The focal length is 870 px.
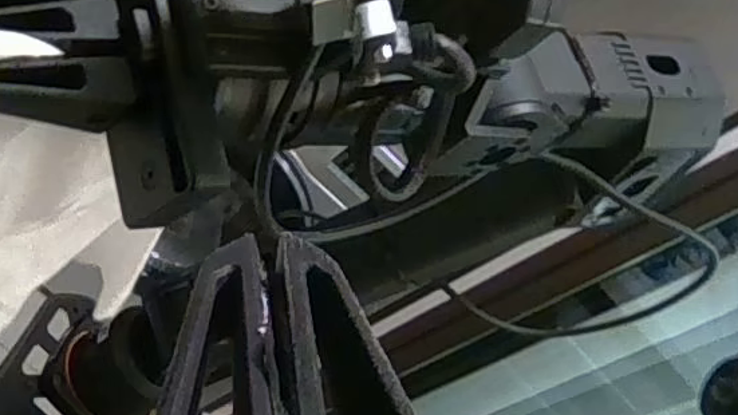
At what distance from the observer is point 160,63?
0.294 m

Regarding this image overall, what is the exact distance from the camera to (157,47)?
0.961 ft

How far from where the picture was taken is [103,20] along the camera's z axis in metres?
0.298

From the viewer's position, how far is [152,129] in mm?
297

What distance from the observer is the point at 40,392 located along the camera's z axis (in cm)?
62.1
